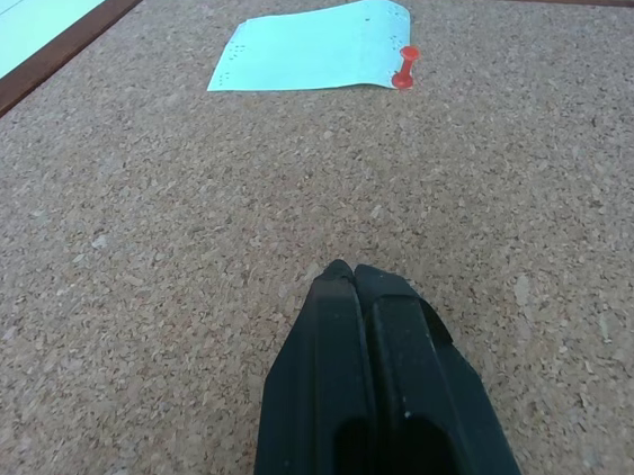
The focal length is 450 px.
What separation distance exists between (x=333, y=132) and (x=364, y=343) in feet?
0.290

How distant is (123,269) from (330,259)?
0.179 ft

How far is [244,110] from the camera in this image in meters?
0.154

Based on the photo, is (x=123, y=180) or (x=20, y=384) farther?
(x=123, y=180)

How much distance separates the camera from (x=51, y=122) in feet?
0.530

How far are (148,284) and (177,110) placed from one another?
74 millimetres

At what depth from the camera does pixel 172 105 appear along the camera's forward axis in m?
0.161

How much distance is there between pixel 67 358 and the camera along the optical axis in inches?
3.99

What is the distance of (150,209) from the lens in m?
0.128

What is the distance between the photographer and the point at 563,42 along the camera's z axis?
0.531ft

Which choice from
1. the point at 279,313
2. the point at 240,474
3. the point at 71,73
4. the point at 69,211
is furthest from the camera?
the point at 71,73

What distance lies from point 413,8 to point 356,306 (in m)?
0.160

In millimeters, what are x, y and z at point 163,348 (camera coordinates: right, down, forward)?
(-35, 25, 101)

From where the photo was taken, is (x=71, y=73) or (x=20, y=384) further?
(x=71, y=73)

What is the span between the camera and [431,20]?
180mm

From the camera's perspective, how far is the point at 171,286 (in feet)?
0.364

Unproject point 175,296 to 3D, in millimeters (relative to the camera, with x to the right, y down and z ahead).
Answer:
(-35, 15, 109)

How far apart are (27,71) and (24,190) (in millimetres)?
76

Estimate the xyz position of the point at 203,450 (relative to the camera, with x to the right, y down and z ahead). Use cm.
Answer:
(-2.2, 4.2, 8.6)

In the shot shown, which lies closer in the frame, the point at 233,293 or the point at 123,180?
the point at 233,293

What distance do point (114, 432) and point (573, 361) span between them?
0.096 m

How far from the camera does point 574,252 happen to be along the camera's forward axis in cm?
10.6

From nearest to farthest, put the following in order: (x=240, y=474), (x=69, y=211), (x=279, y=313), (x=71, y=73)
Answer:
(x=240, y=474) < (x=279, y=313) < (x=69, y=211) < (x=71, y=73)
